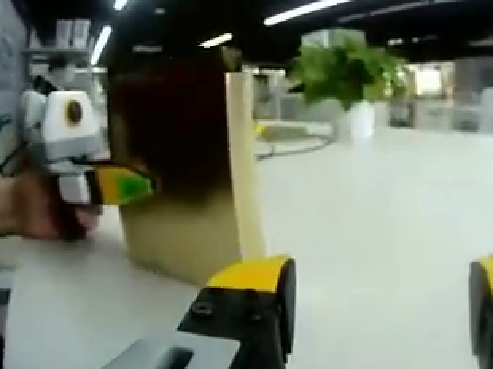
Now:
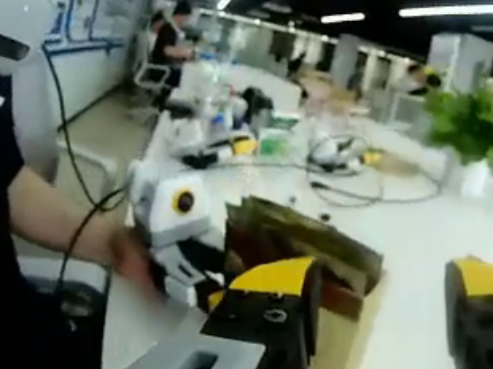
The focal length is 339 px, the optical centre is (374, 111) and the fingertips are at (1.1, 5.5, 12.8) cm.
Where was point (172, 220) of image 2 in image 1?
[64, 131]
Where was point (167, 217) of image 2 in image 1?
[59, 126]
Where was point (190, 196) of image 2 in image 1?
[78, 106]
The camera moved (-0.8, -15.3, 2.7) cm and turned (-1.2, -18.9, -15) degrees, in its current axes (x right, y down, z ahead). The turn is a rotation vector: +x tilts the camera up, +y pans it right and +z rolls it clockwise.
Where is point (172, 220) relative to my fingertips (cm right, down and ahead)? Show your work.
Same point in image 1: (64, 131)
Lens distortion: too large to triangulate
Depth by eye ~ 26.4 cm
Right of the camera ~ -19.0 cm
Down from the camera ~ 10.2 cm
Offset = (right, down, depth) - fingertips = (-19.0, 10.2, 26.4) - (1.1, 5.5, 12.8) = (-20.1, 4.7, 13.6) cm
Between the fingers? no
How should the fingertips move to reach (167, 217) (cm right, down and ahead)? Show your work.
Same point in image 1: (59, 126)
Lens distortion: too large to triangulate
Depth by eye ~ 26.0 cm
Right of the camera ~ -19.2 cm
Down from the camera ~ 9.8 cm
Offset = (right, down, depth) - fingertips = (-19.2, 9.8, 26.0) - (1.1, 5.5, 12.8) = (-20.3, 4.3, 13.2) cm
Between the fingers? no
